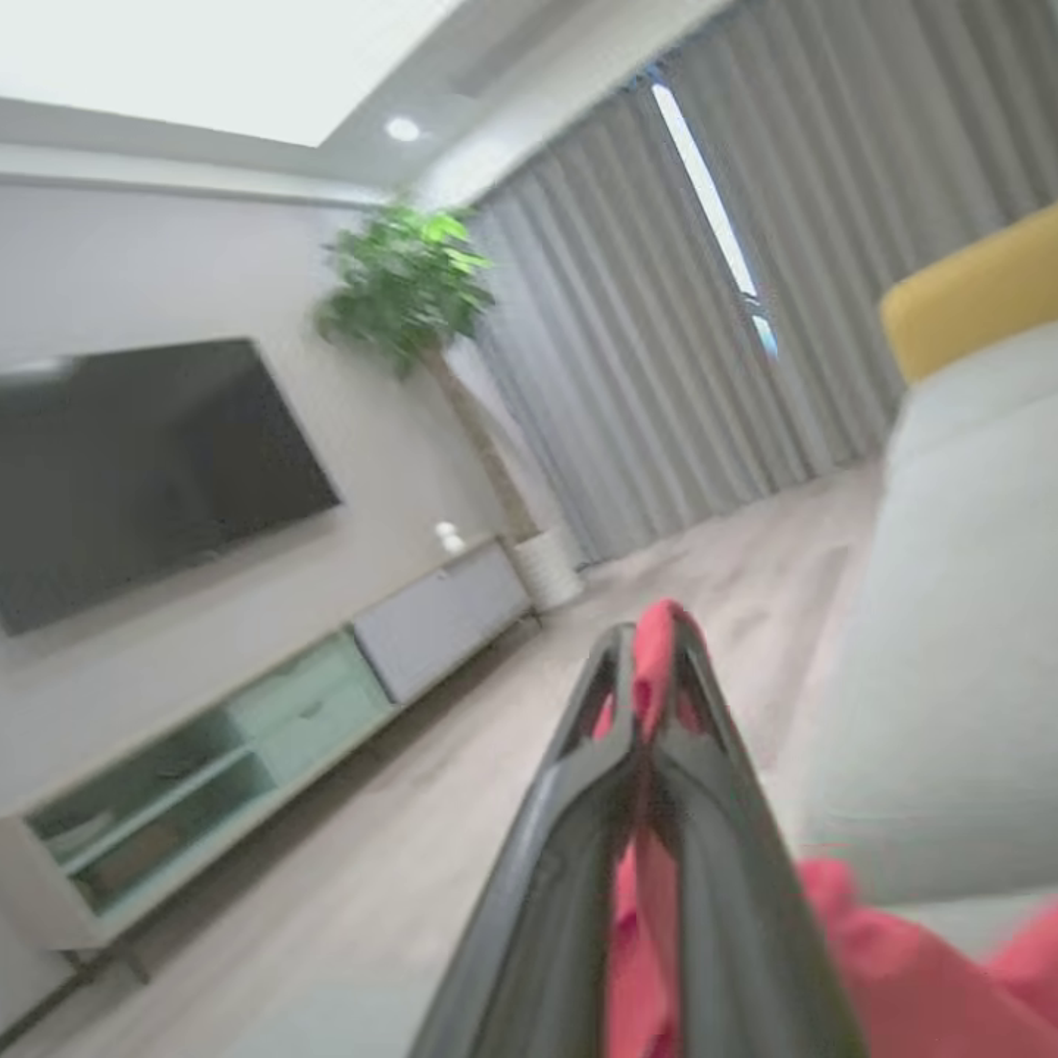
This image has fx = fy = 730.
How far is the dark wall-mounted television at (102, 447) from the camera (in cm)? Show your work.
Physical span ≈ 72.6 cm
Edges: (66, 357), (155, 578)
Span in the image = √((155 - 66)² + (578 - 357)²) = 238 px
Distance from the camera = focal length · physical span / span in the image = 730 · 72.6 / 238 = 222.7 cm
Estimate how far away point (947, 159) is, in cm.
292.5
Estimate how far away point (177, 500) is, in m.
2.303
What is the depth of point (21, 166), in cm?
225.8
